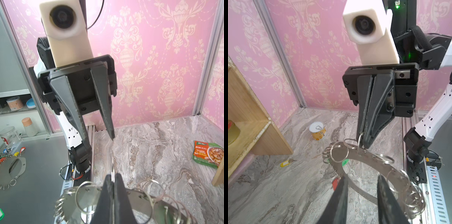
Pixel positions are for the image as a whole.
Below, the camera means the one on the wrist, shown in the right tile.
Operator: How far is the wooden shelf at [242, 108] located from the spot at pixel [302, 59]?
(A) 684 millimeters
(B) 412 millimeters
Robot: B
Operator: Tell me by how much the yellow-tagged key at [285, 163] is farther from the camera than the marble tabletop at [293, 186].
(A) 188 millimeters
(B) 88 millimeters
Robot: B
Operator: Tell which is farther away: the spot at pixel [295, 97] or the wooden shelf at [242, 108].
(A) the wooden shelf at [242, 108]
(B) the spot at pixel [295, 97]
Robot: B
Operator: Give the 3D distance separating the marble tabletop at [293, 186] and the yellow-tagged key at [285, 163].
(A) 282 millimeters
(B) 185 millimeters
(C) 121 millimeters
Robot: C
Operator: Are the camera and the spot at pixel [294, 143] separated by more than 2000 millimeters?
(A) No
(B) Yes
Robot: A
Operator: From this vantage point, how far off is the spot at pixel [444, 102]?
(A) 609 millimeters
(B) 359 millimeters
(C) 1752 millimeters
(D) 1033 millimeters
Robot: B
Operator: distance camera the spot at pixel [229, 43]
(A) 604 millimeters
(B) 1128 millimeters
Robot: A
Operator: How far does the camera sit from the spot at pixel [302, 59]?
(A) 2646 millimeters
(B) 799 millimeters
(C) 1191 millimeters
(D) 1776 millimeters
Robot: B
